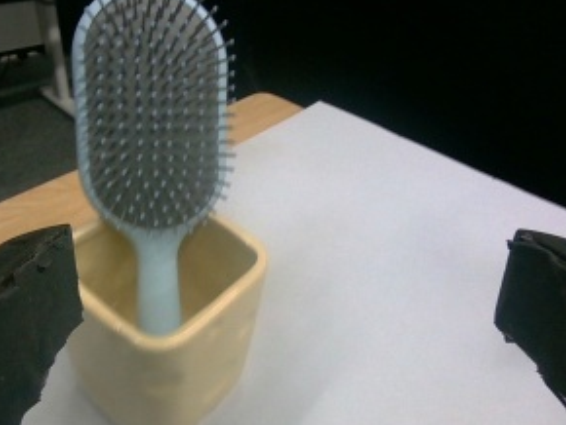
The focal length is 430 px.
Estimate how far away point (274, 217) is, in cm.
40.3
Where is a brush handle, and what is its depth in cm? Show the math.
Location: (157, 244)
Endpoints: (138, 282), (179, 283)
Size in the image = √((179 - 138)² + (283 - 282)²) = 41 px
Physical size ≈ 2.1 cm
Depth = focal length × physical size / size in the image = 430 × 2.1 / 41 = 22.0 cm
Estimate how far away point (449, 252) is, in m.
0.397
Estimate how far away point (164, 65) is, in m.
0.183
